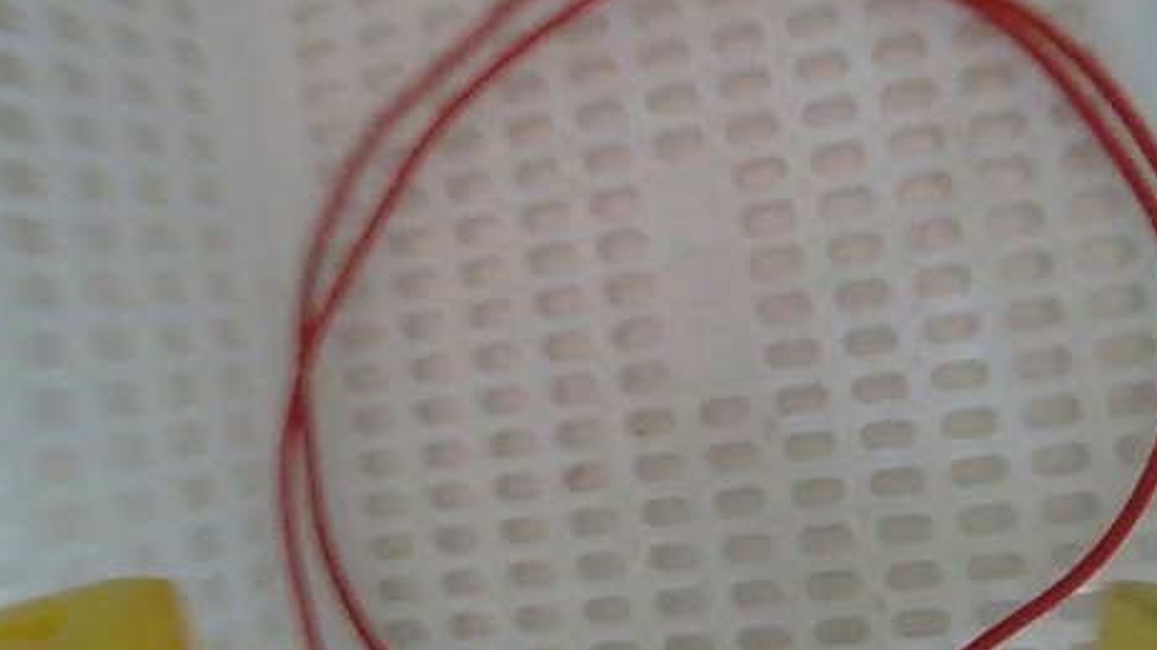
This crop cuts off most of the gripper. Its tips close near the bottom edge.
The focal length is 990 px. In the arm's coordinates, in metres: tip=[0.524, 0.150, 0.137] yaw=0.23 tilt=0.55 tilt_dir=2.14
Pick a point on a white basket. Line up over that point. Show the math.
White basket: at (749, 360)
Where the gripper would land: (742, 467)
Error right in the picture ~ 0.001 m
Error up in the picture ~ 0.021 m
Picture right, in the arm's axes = (cos(yaw), sin(yaw)) = (cos(0.23), sin(0.23)) = (0.974, 0.228)
Picture up, in the arm's axes = (-sin(yaw), cos(yaw)) = (-0.228, 0.974)
Move = error right * picture right + error up * picture up = 0.001 * (0.974, 0.228) + 0.021 * (-0.228, 0.974) = (-0.004, 0.021) m
New position = tip + move = (0.524, 0.150) + (-0.004, 0.021) = (0.520, 0.171) m
Length of the move = sqrt((-0.004)**2 + 0.021**2) = 0.021 m
Lined up already (within 0.02 m)? 0.021 >= 0.02, so no
